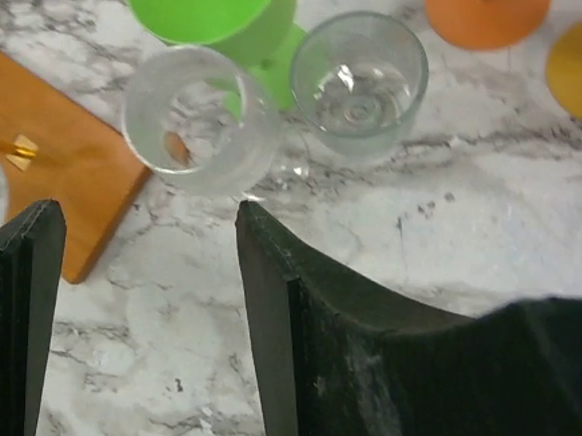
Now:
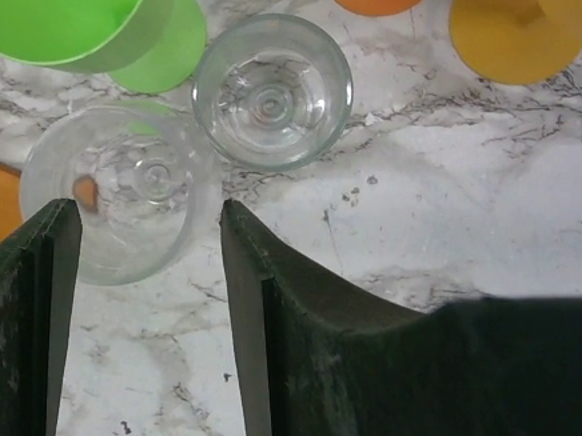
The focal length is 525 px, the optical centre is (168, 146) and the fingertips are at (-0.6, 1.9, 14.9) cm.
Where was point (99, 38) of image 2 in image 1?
[225, 31]
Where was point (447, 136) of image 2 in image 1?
[531, 167]
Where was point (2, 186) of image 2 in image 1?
[116, 148]
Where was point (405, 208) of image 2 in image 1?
[478, 229]
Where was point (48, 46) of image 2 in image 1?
[184, 32]
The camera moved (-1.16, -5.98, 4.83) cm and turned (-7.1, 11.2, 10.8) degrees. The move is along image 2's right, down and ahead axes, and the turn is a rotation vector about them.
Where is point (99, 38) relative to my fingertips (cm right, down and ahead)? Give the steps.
In image 1: (225, 31)
Lens distortion: small
Corrected for the turn = (225, 31) rotated by (7.1, -11.2, -10.8) degrees = (93, -39)
Disparity in y = -39 - 38 = -77 px
Pixels from centre = -39 - 146 = -185 px
Depth = (focal length * move down - pixels from centre * move ahead) / disparity = (525 * (-5.98) - (-185) * 4.83) / (-77) = (-3139.5 - (-893.55)) / (-77) = -2245.95 / (-77) = 29.2 cm
Right of the camera = (x - centre x) * depth / focal length = (99 - 168) * 29.2 / 525 = -3.8 cm
Down from the camera = (y - centre y) * depth / focal length = (38 - 146) * 29.2 / 525 = -6.0 cm
From the fingertips = (right, down, depth) - fingertips = (-3.8, -6.0, 29.2) - (-0.6, 1.9, 14.9) = (-3.2, -7.9, 14.3) cm
Would closing now pinch that exact spot? no
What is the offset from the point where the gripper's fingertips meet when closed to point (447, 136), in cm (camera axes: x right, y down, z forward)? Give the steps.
In image 1: (531, 167)
Lens distortion: small
Corrected for the turn = (531, 167) rotated by (7.1, -11.2, -10.8) degrees = (391, 50)
Disparity in y = 50 - 136 = -86 px
Pixels from centre = 50 - 146 = -96 px
Depth = (focal length * move down - pixels from centre * move ahead) / disparity = (525 * (-5.98) - (-96) * 4.83) / (-86) = (-3139.5 - (-463.68)) / (-86) = -2675.82 / (-86) = 31.1 cm
Right of the camera ≈ 16.7 cm
Down from the camera ≈ -0.6 cm
From the fingertips = (right, down, depth) - fingertips = (16.7, -0.6, 31.1) - (-0.6, 1.9, 14.9) = (17.3, -2.5, 16.2) cm
Would closing now pinch that exact spot? no
